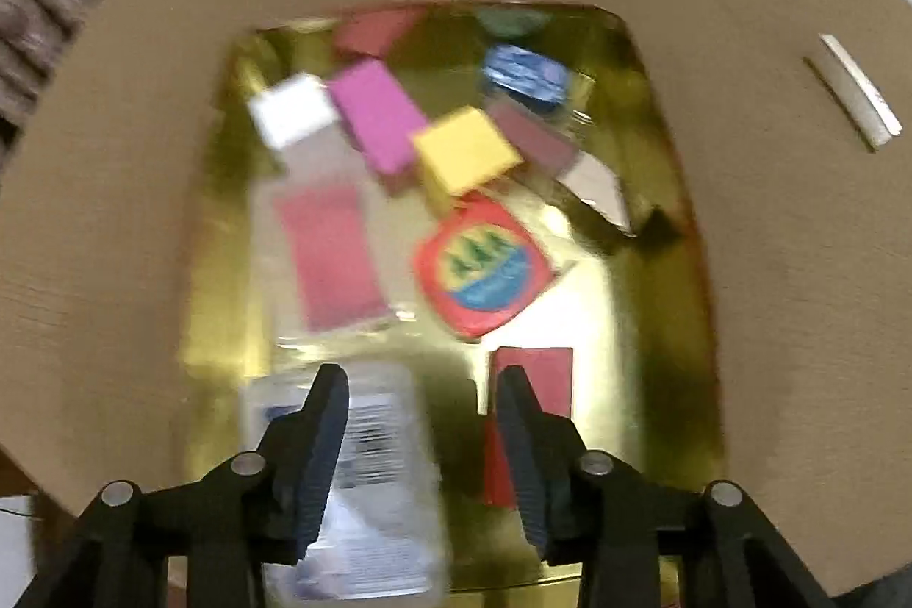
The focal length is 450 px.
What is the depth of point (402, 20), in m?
0.18
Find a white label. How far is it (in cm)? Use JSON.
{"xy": [383, 497], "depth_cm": 12.1}
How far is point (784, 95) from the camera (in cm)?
19.6
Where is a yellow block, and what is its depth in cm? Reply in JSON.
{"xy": [471, 154], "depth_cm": 16.2}
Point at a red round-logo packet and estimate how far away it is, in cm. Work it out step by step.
Location: (485, 263)
Edges: (431, 309), (525, 228)
Size in pixels = √((525 − 431)² + (309 − 228)²) = 124 px
True size ≈ 4.5 cm
Distance = focal length × true size / size in pixels = 450 × 4.5 / 124 = 16.3 cm
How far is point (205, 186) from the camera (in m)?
0.17
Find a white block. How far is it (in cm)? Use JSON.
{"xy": [295, 108], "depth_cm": 17.3}
